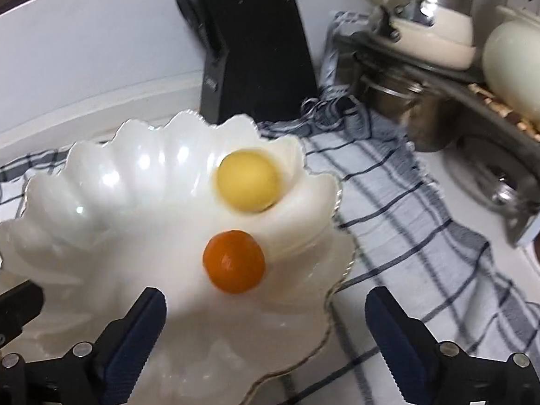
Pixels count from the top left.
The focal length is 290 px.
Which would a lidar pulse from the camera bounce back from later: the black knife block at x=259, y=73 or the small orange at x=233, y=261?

the black knife block

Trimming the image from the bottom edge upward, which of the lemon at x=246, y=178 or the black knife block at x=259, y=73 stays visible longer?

the black knife block

